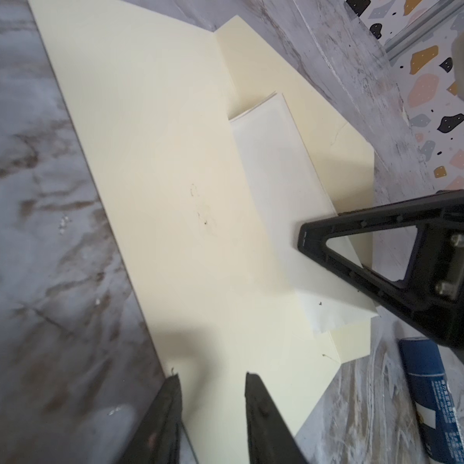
To set a block down between the pale yellow envelope near (168, 180) and the letter near (280, 193) in the image, which side of the letter near (280, 193) should it go on, right or left? left
Seen from the wrist camera, if a straight sideways move brings the gripper against the letter near (280, 193), which side of the letter near (280, 193), left or right, stays untouched? right
